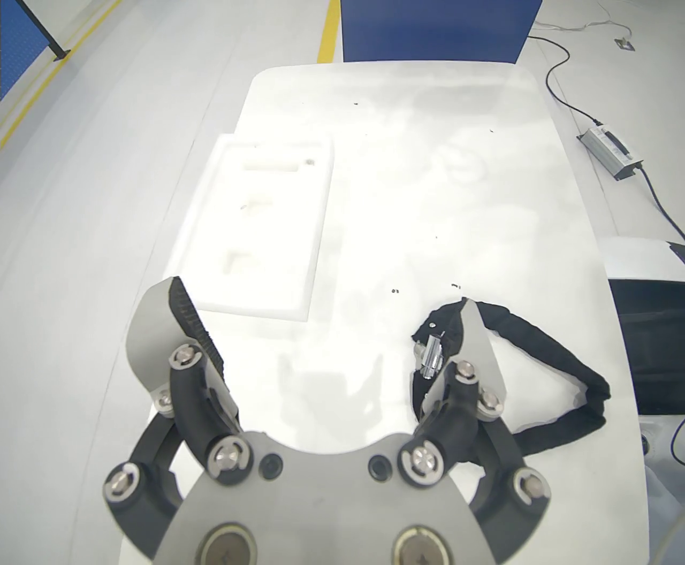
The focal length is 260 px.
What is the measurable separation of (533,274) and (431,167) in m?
0.227

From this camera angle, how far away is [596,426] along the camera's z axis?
245mm

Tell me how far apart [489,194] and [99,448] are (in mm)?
1419

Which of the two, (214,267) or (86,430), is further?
(86,430)

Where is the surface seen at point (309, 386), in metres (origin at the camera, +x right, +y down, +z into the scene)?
(-0.023, 0.122, 0.314)

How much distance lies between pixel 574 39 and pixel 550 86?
0.632 metres

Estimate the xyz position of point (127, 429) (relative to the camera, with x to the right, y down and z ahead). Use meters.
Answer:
(-0.742, 0.526, 0.896)

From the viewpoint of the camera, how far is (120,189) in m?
1.314

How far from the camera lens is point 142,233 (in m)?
1.196

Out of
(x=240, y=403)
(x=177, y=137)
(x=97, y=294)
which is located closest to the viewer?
(x=240, y=403)

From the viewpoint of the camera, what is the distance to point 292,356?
0.329 meters

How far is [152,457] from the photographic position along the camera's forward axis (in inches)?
2.86

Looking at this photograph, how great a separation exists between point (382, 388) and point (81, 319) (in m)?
1.393

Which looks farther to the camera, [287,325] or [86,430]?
[86,430]

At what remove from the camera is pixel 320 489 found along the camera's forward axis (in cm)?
5.5

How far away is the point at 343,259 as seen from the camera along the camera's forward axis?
375 mm

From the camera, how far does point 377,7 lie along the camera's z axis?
496 millimetres

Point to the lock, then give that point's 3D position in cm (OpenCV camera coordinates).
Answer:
(562, 364), at (26.8, 8.8, 27.8)
